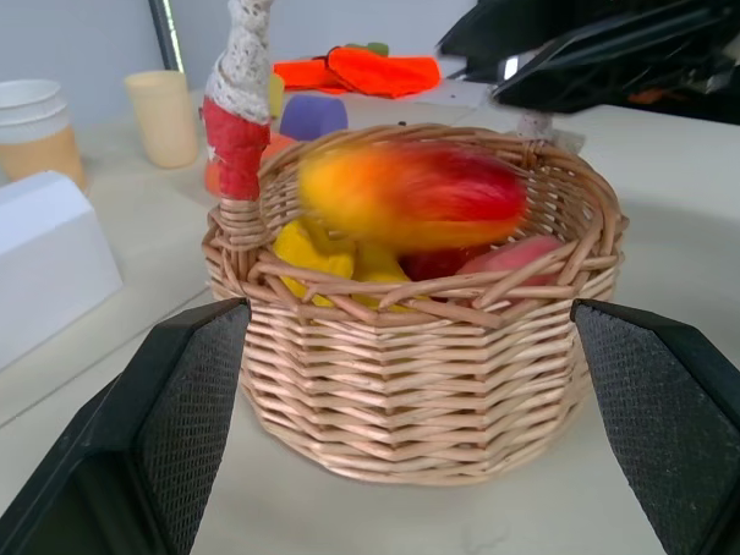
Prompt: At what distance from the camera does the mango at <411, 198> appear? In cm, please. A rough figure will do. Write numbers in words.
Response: Twenty-four centimetres

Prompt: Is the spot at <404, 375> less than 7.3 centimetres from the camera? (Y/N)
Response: N

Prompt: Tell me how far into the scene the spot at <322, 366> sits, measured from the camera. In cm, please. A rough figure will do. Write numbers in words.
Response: Nineteen centimetres

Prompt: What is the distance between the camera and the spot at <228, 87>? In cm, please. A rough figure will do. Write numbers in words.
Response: Fifteen centimetres

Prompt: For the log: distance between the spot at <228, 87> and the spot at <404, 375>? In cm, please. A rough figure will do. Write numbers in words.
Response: Twelve centimetres

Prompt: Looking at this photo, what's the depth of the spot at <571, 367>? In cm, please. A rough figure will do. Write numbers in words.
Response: Twenty centimetres

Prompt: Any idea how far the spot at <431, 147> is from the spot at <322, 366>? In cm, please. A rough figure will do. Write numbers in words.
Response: Thirteen centimetres

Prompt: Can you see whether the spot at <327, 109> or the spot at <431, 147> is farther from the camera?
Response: The spot at <327, 109>

